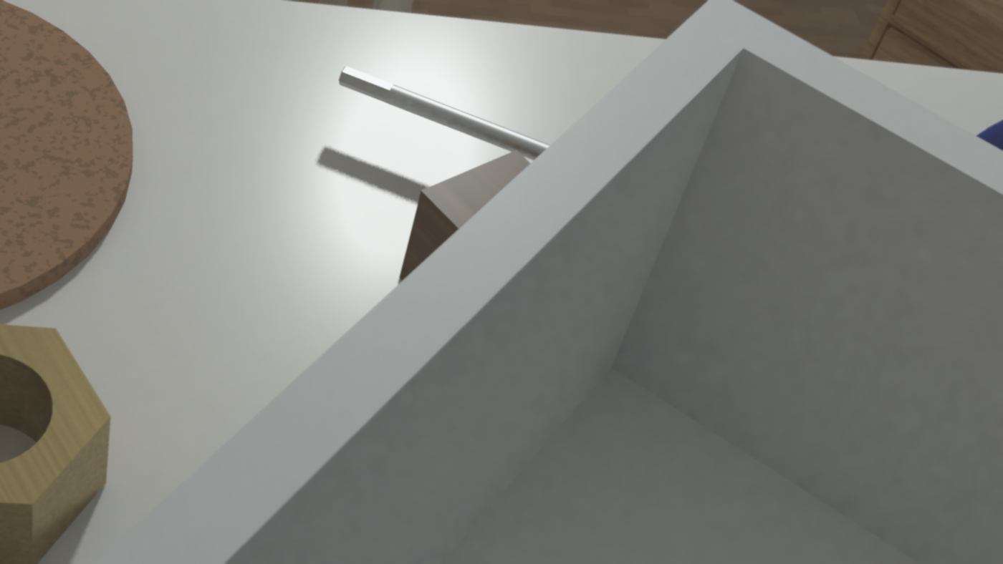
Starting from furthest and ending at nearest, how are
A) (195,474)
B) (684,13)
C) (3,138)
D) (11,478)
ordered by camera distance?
(684,13) > (3,138) > (11,478) > (195,474)

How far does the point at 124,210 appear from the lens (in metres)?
0.28

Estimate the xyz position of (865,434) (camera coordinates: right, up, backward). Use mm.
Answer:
(58, -24, -256)

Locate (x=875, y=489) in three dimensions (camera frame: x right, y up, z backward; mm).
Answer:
(61, -34, -261)

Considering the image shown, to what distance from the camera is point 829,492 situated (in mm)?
267

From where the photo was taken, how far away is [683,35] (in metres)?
0.23

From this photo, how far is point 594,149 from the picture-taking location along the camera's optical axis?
0.678ft

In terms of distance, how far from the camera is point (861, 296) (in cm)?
24.1

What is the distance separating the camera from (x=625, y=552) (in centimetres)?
25.4

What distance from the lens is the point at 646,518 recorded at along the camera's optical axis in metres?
0.26

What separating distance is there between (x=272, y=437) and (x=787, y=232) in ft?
0.35

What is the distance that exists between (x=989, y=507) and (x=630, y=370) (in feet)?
0.21

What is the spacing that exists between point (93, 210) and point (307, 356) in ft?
0.15

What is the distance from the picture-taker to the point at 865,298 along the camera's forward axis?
241mm

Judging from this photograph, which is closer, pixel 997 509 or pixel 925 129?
pixel 925 129

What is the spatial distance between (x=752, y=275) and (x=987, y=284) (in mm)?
38

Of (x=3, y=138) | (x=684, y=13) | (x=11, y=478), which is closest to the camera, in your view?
(x=11, y=478)

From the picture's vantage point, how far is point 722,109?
237 mm

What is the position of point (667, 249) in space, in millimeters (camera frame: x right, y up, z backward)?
(27, 5, -258)

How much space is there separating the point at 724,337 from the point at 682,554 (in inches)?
1.41

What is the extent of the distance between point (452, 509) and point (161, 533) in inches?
3.19

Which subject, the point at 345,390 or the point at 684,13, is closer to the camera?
the point at 345,390

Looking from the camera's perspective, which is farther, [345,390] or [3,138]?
[3,138]
